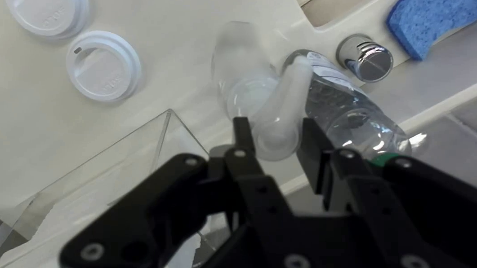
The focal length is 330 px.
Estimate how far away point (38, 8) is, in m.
0.37
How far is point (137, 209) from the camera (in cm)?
9.7
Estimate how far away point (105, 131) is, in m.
0.45
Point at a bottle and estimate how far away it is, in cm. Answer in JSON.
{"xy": [358, 127], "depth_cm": 24.6}
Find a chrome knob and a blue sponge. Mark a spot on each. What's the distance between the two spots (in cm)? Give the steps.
Chrome knob: at (364, 56), depth ≈ 35.2 cm
Blue sponge: at (439, 7), depth ≈ 36.5 cm
Offset in the image plane ≈ 10.6 cm
Depth offset = 36.5 − 35.2 = 1.3 cm
Straight-line distance = √(offset in the image plane² + depth offset²) = √(10.6² + 1.3²) = 10.7 cm
